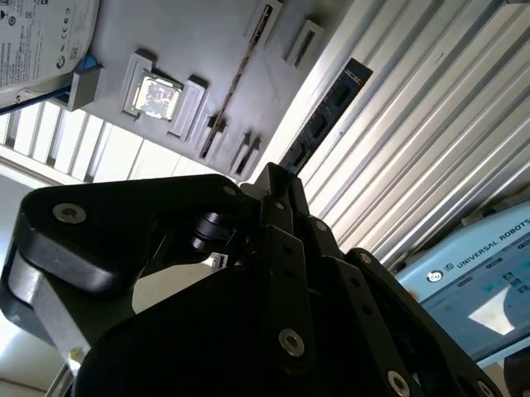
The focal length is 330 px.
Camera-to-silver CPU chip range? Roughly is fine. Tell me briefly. Depth: 11 inches.
